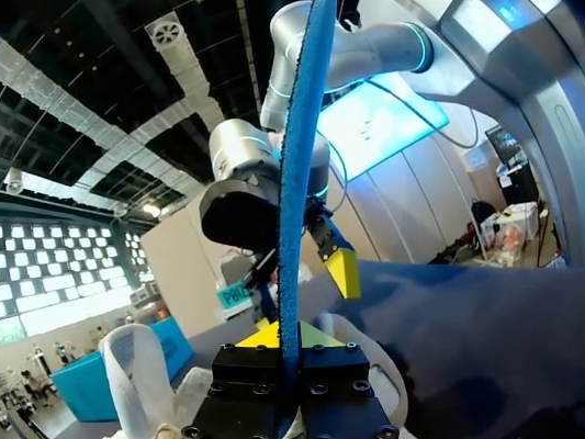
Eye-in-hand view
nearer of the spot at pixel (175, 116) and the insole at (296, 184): the insole at (296, 184)
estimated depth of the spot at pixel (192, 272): 7.7 feet
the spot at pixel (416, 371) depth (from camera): 0.5 feet
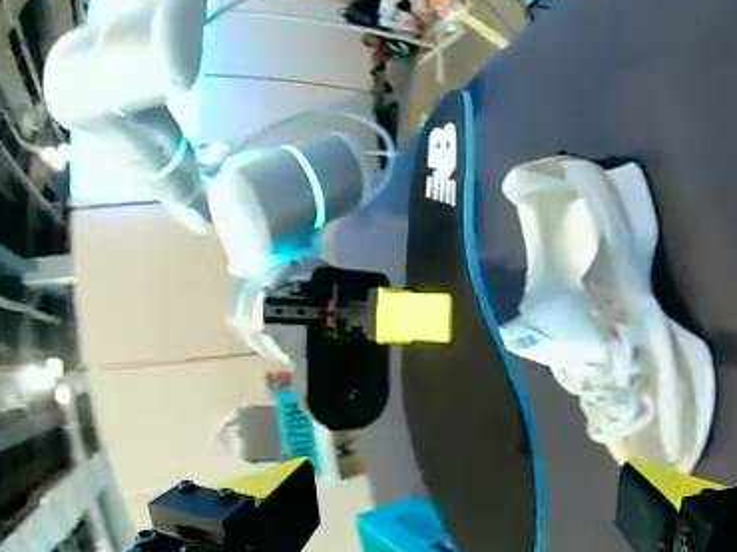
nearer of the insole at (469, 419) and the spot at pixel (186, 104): the insole at (469, 419)
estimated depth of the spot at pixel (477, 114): 1.8 feet
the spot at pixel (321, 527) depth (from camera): 7.5 feet
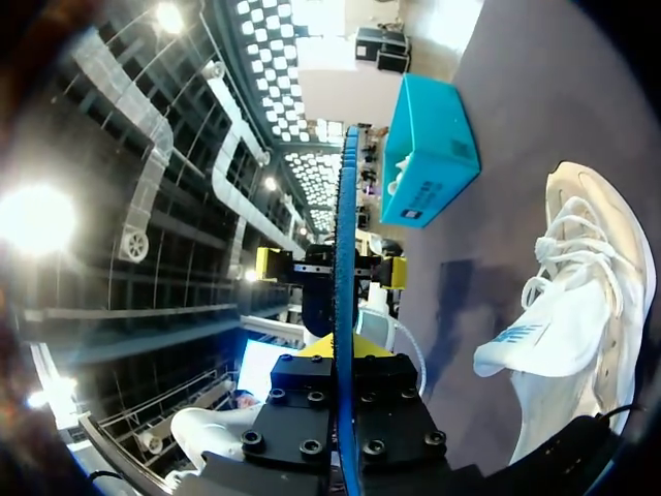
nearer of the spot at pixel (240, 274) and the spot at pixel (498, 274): the spot at pixel (498, 274)
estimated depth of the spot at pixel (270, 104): 17.8 feet
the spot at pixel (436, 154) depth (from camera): 1.1 feet
